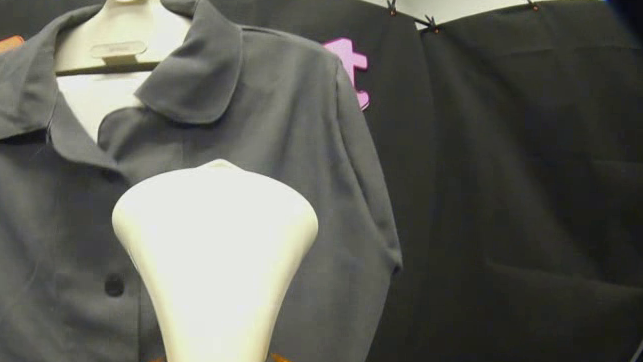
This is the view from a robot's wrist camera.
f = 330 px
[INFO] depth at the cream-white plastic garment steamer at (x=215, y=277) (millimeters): 122
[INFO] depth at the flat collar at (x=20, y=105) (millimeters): 171
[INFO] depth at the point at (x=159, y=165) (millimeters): 223
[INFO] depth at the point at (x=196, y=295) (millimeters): 116
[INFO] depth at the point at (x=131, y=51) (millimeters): 224
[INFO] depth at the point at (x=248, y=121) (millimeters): 259
